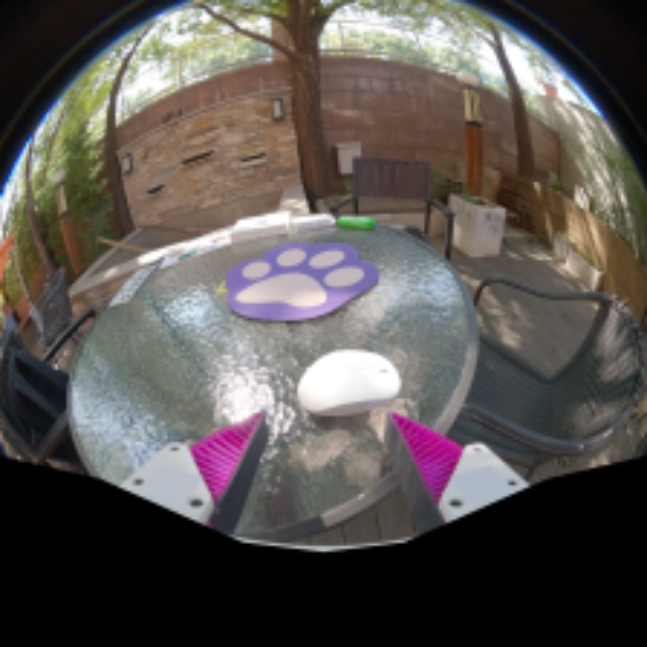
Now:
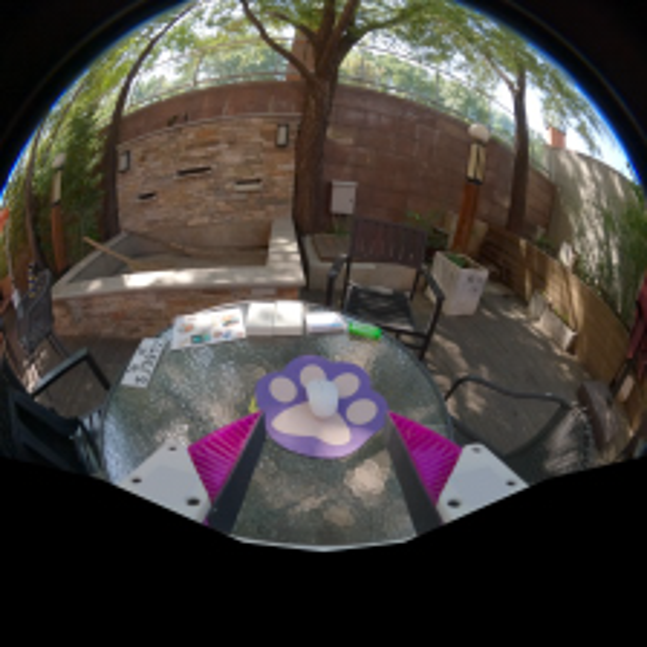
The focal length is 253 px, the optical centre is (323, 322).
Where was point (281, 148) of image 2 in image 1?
[279, 121]
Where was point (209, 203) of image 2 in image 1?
[218, 184]
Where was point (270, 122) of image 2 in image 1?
[263, 100]
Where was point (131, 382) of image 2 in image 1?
[117, 302]
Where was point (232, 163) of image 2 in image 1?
[233, 143]
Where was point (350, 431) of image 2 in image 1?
[327, 294]
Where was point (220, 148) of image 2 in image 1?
[219, 132]
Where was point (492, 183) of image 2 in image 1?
[497, 132]
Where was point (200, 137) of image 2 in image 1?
[198, 126]
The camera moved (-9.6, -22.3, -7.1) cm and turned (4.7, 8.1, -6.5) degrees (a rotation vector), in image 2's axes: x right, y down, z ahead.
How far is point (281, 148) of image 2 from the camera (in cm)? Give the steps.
In image 1: (279, 121)
Lens distortion: too large to triangulate
Depth by eye ≈ 251.3 cm
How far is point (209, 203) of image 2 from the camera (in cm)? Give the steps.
In image 1: (218, 184)
Lens distortion: too large to triangulate
Depth by eye ≈ 274.5 cm
